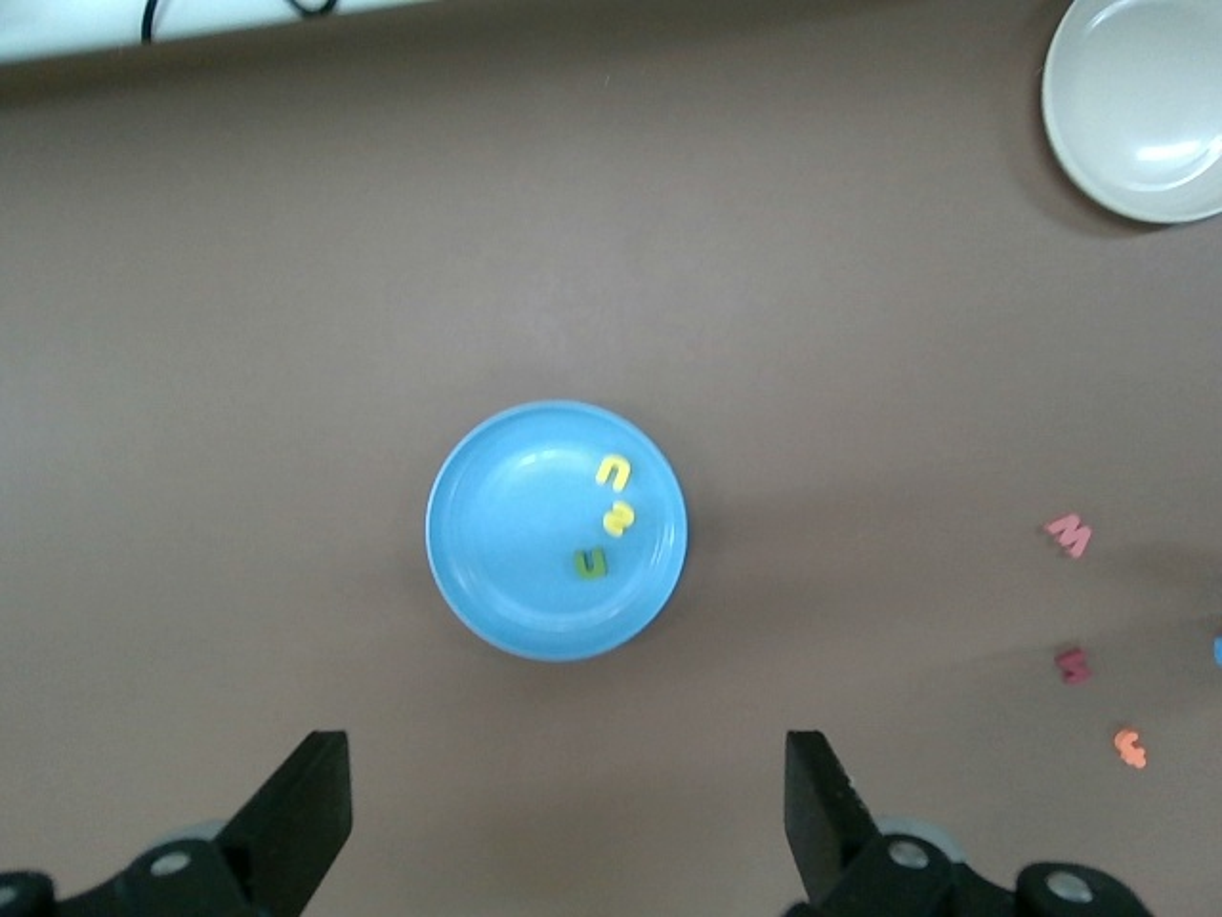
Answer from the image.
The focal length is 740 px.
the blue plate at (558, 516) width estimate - 7.8 in
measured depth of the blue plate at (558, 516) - 22.8 in
